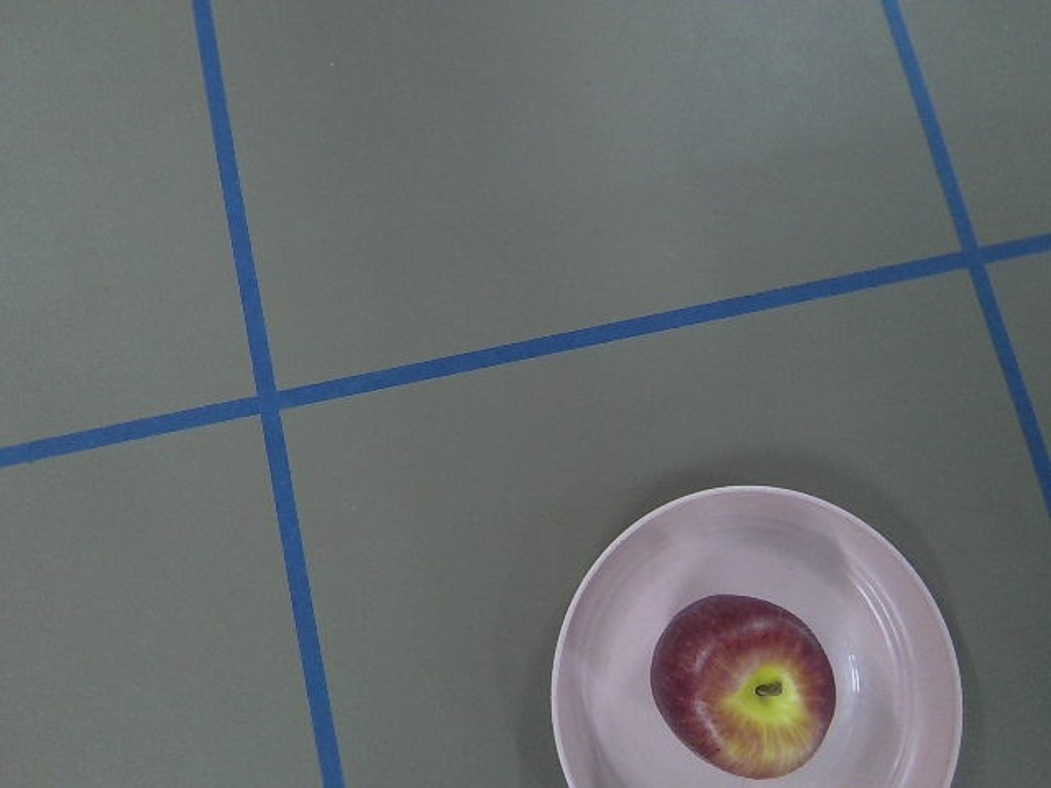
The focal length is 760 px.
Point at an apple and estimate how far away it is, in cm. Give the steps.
Position in the image: (743, 685)
Edge pixels: (706, 759), (781, 608)
Span in the image = sqrt((781 - 706)^2 + (759 - 608)^2) = 169 px
Actual span ≈ 7.1 cm
Distance from the camera = focal length * actual span / span in the image = 760 * 7.1 / 169 = 31.9 cm
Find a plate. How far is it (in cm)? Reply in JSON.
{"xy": [785, 549], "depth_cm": 39.3}
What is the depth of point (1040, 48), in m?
0.453
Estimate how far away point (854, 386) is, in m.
0.416
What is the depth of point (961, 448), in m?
0.413
